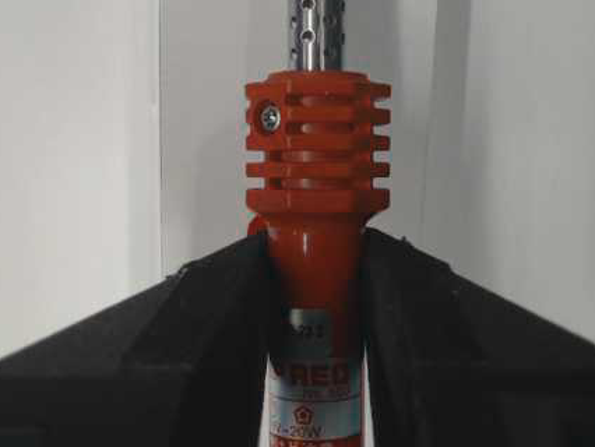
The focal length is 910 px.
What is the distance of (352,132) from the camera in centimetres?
14.8

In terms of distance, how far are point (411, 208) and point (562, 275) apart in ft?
0.162

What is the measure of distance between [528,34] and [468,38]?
15 millimetres

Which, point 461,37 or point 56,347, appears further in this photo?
point 461,37

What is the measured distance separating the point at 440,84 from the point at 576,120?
0.118 ft

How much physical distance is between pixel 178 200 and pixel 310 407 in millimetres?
57

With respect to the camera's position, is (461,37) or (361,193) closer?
(361,193)

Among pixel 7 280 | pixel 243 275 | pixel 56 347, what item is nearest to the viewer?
pixel 56 347

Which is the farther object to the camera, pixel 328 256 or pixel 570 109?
pixel 570 109

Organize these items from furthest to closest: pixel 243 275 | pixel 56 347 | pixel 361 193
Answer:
pixel 361 193, pixel 243 275, pixel 56 347

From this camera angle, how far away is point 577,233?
225 millimetres

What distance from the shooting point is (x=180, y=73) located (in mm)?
181

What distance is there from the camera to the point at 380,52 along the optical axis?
187 millimetres

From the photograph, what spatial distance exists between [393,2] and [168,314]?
0.106 metres

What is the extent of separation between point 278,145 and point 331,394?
4.2 centimetres

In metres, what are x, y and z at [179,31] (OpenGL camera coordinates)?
(-0.023, 0.038, -0.179)

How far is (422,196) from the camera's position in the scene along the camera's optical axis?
20.5 centimetres

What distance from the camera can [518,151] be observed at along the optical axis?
0.218 m

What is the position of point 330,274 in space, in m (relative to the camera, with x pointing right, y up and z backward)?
(0.005, -0.008, -0.150)

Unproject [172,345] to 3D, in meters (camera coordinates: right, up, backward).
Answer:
(-0.013, -0.012, -0.092)

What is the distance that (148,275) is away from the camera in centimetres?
20.8

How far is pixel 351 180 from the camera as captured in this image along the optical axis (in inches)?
5.85

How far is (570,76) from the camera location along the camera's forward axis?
217 millimetres
